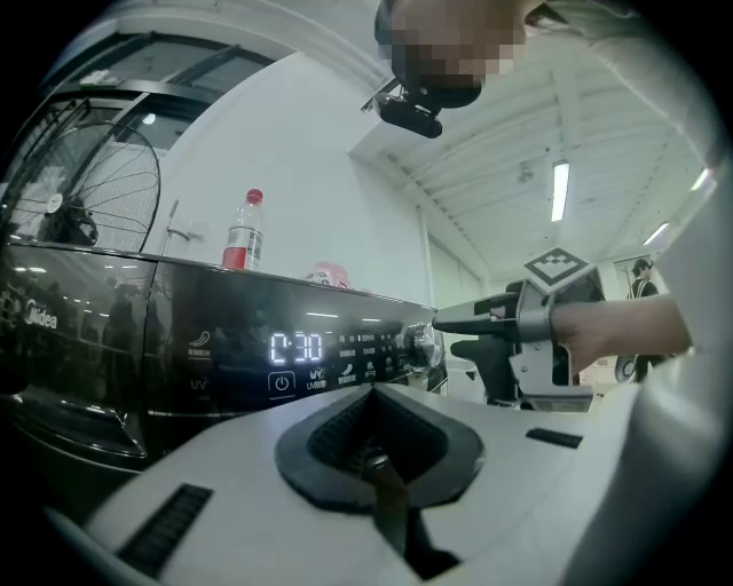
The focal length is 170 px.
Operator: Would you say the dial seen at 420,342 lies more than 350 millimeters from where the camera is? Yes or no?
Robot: no
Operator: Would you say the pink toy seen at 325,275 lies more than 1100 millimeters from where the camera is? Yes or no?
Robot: no
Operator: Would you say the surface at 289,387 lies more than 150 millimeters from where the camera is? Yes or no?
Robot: no
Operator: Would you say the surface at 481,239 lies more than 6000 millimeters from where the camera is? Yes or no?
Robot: no
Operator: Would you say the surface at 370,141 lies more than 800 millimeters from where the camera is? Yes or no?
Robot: yes
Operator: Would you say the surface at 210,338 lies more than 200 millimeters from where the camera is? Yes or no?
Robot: no
